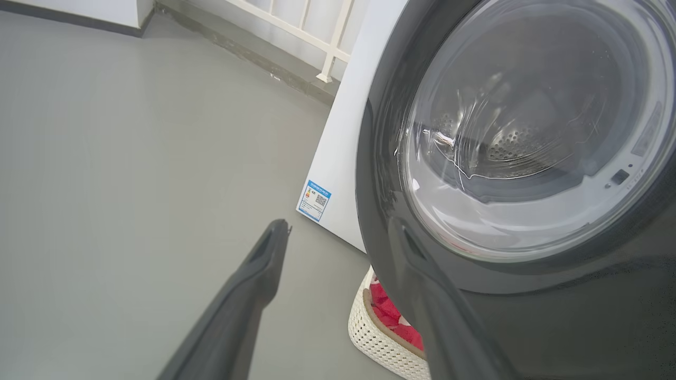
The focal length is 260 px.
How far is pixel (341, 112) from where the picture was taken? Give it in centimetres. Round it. In this image, the depth of pixel (341, 112) is roughly 50 cm.
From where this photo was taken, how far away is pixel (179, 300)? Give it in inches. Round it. The distance from the camera to pixel (179, 300) is 17 in.
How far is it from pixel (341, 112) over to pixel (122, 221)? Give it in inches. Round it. In the real scene, pixel (341, 112) and pixel (122, 221) are separated by 19 in, point to point.
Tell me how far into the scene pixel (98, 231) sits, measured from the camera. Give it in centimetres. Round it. From the viewpoint of this photo, pixel (98, 231) is 46 cm away.
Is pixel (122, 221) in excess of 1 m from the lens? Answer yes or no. No
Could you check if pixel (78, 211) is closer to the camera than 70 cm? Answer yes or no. Yes
